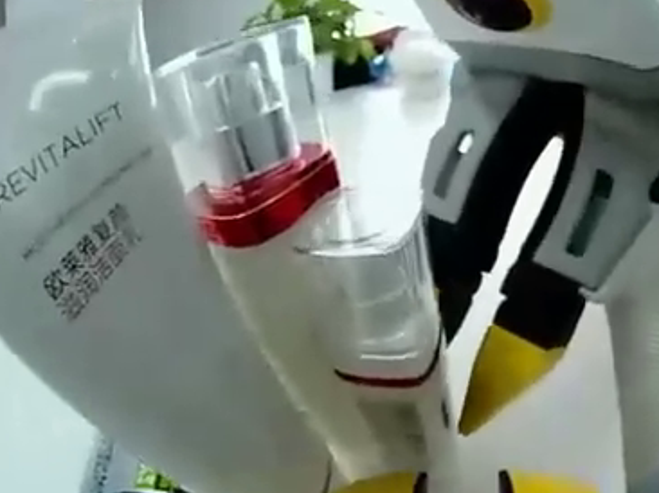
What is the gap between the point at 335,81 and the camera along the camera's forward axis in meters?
1.028

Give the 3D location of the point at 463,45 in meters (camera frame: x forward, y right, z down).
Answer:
(0.104, 0.037, -0.065)

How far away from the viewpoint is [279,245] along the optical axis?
0.089m

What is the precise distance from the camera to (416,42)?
2.247ft

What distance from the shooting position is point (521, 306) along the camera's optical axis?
9.8cm

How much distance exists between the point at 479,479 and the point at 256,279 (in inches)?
4.84

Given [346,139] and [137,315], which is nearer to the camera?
[137,315]

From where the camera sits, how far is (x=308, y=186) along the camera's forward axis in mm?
92

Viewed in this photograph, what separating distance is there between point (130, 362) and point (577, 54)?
0.389 feet

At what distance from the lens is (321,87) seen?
0.979 meters

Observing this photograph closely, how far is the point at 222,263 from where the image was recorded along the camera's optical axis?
0.298 ft

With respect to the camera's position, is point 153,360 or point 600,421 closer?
point 153,360

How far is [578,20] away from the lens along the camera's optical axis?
6.1 centimetres

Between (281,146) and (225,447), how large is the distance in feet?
0.236

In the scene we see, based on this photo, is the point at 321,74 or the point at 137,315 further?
the point at 321,74

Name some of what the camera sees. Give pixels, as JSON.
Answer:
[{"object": "clear-capped white bottle", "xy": [377, 324]}]

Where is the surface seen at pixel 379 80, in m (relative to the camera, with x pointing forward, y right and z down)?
(1.027, 0.112, -0.481)

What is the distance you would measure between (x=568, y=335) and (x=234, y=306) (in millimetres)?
90
